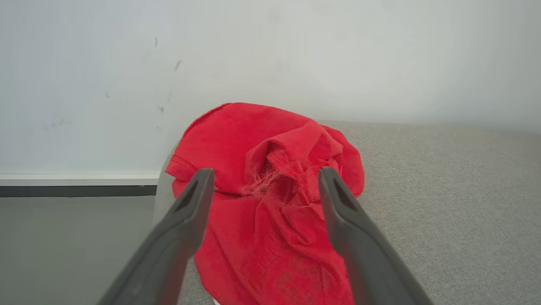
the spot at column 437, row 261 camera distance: 21.9 cm
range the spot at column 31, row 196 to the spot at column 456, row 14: 92.1 cm
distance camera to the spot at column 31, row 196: 56.6 cm
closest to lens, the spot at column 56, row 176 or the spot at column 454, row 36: the spot at column 454, row 36
